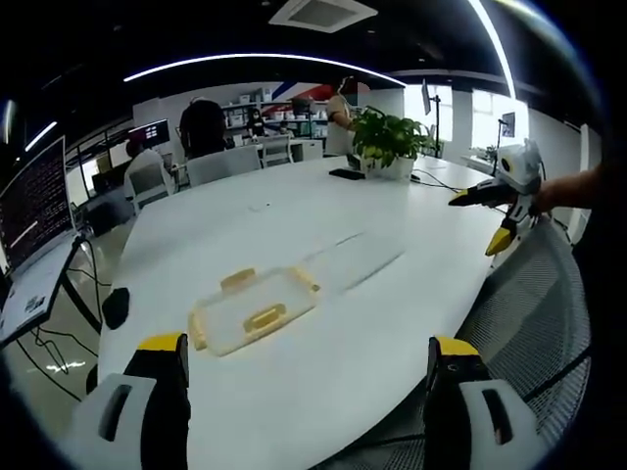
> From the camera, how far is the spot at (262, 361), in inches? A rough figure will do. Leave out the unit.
8
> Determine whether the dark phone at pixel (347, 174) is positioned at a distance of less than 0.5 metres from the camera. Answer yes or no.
No.
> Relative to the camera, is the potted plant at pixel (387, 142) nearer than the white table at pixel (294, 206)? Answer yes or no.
No.
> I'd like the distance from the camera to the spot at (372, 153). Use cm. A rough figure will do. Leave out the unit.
76
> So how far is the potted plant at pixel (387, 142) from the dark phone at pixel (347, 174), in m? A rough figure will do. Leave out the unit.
0.23
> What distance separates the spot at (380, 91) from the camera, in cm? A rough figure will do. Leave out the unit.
508
